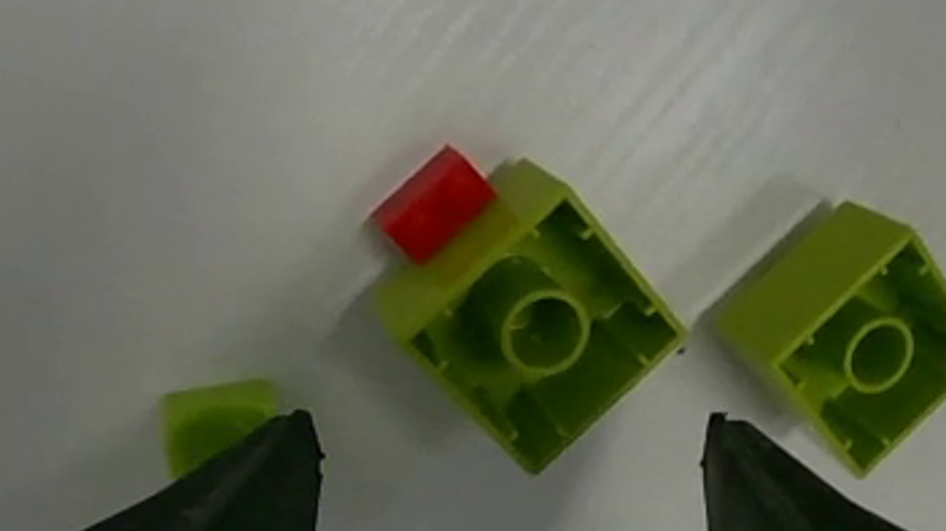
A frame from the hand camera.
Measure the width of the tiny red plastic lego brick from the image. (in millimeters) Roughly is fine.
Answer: 10 mm
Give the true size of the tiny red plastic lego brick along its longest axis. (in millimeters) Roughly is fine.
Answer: 16 mm
